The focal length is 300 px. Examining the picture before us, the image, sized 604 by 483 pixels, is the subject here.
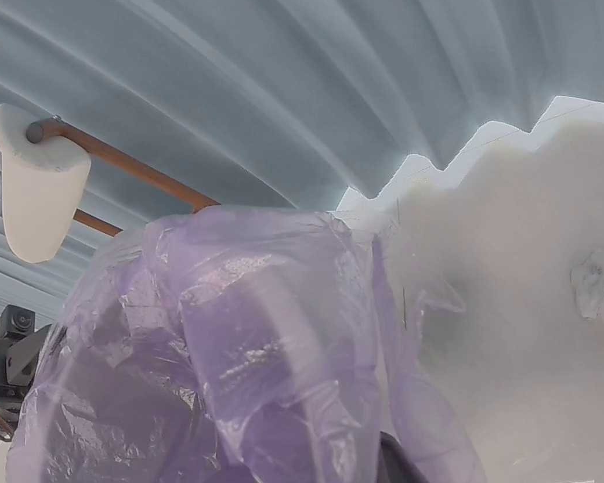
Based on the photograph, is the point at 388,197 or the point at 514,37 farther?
the point at 388,197

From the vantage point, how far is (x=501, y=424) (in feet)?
1.137

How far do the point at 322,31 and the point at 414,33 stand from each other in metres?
0.164

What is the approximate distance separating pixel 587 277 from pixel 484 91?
440 mm

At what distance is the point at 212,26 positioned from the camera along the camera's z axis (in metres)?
0.472

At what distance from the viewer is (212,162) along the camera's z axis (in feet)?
2.618

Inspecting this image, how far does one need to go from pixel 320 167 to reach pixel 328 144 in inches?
5.66

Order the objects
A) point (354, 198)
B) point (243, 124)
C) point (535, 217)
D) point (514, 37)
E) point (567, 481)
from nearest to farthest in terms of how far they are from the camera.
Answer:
point (567, 481) → point (514, 37) → point (535, 217) → point (243, 124) → point (354, 198)

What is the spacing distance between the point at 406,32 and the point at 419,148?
0.855ft

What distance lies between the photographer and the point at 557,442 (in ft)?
0.883

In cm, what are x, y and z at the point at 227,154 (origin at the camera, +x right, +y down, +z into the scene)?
(-17.5, -20.3, 70.0)

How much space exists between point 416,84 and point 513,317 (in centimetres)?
46.9

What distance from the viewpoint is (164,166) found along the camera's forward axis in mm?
764

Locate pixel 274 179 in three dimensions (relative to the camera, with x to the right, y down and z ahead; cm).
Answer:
(-7.1, -15.7, 76.8)

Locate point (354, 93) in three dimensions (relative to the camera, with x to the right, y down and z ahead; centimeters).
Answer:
(10.6, -32.7, 63.0)

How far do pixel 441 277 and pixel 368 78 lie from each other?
0.419 m

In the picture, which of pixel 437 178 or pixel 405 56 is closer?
pixel 405 56

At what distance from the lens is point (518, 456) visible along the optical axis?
30.0cm

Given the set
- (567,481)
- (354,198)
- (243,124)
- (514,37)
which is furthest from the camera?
(354,198)

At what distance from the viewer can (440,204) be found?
65.9 cm

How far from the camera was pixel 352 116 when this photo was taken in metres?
0.653

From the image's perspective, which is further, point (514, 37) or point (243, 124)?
point (243, 124)

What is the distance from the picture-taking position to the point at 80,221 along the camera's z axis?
2.180 ft
